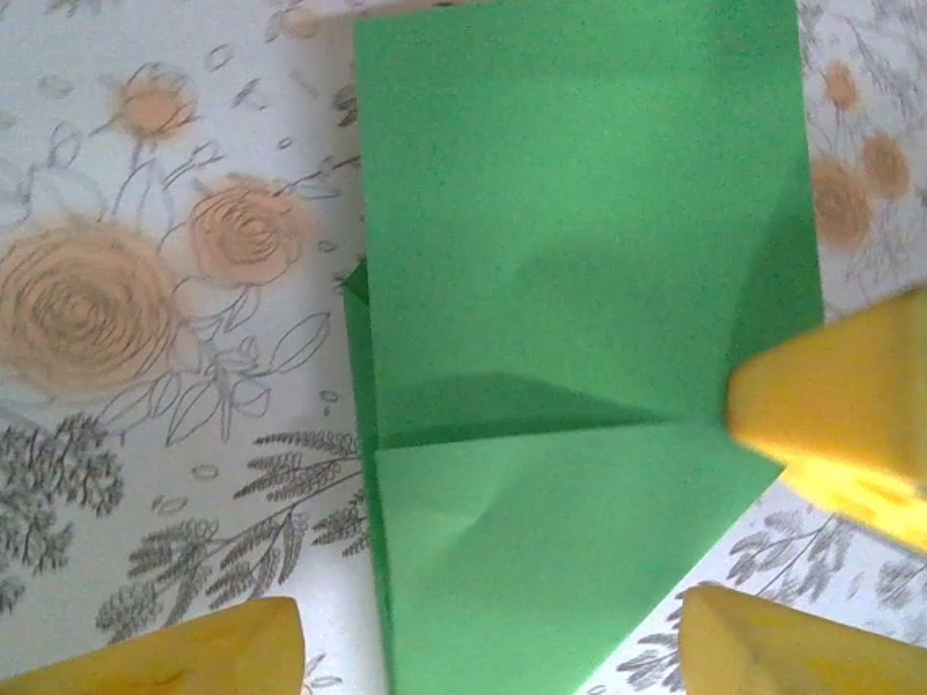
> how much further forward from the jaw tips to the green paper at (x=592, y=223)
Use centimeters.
6.3 cm
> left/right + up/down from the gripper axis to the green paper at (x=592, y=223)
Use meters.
0.021 m to the right, 0.046 m up
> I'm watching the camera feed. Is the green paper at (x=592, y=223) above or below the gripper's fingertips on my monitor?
above
